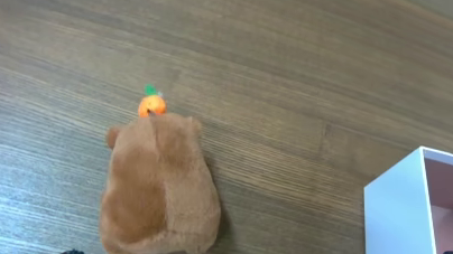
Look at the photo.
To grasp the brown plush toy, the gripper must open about 2.7 inches.
